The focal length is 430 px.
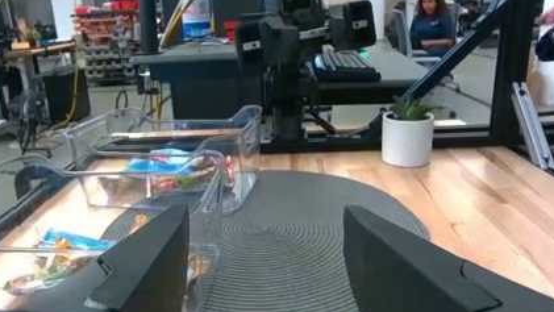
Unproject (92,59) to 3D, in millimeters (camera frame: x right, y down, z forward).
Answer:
(-1799, -940, 3962)

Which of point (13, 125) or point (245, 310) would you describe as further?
point (13, 125)

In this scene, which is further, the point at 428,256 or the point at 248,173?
the point at 248,173

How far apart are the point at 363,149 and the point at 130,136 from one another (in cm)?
35.1

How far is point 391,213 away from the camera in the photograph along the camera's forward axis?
477 mm

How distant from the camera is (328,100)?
767 millimetres

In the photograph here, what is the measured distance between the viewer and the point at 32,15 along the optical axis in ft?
12.902

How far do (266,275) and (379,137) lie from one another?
1.246 feet

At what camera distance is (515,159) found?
628 millimetres

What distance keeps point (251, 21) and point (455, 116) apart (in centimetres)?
36.3

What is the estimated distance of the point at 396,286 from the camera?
0.081 m

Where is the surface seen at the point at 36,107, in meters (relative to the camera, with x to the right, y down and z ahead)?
(-1.993, -0.404, 3.307)

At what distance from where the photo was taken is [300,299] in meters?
0.330

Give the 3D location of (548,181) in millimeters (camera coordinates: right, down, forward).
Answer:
(329, 30, 559)

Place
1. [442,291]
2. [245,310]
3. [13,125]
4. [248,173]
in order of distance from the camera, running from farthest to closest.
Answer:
[13,125] → [248,173] → [245,310] → [442,291]

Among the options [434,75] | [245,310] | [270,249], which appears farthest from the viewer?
[434,75]

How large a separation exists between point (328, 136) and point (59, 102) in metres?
3.456

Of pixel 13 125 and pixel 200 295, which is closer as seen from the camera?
pixel 200 295

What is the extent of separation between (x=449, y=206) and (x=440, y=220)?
0.041 m

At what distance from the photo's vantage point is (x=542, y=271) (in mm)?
388

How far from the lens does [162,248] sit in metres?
0.078

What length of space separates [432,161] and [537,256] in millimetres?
238

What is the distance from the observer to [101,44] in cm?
392.0
